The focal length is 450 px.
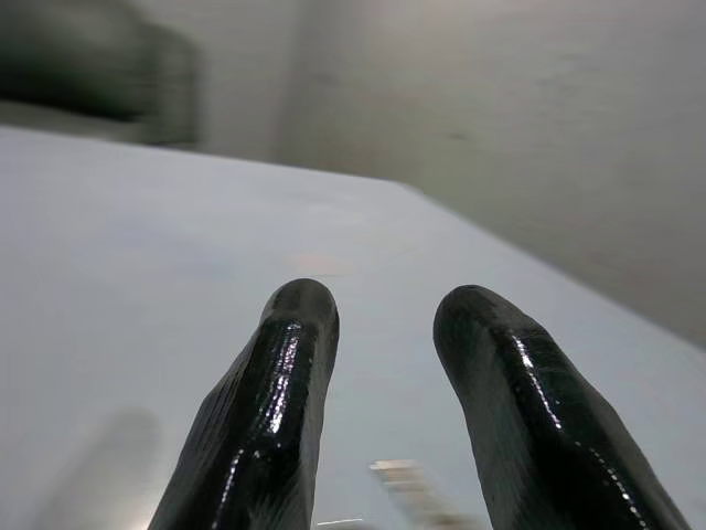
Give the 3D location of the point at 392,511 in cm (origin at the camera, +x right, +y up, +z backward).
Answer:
(1.3, -9.4, -16.9)

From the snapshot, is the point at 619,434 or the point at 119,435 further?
the point at 119,435

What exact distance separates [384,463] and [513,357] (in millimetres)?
137

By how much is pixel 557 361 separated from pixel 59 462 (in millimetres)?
164

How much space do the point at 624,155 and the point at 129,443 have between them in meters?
0.90

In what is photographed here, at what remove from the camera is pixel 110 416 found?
174 mm

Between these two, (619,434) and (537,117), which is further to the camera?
(537,117)

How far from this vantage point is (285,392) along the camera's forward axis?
61 millimetres

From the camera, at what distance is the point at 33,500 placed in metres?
0.14

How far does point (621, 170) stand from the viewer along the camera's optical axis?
81.6cm

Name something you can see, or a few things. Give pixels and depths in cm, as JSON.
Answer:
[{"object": "blurred key", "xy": [407, 486], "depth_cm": 18.1}]

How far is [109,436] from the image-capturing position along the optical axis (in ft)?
0.54

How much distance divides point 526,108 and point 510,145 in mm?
77

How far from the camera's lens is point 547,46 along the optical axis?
35.10 inches

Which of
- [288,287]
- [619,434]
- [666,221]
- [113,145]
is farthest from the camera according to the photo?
[666,221]

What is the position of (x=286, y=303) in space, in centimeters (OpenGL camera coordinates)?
(-1.3, -0.7, -8.1)

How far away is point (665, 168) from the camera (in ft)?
2.59

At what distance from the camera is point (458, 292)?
0.319 ft
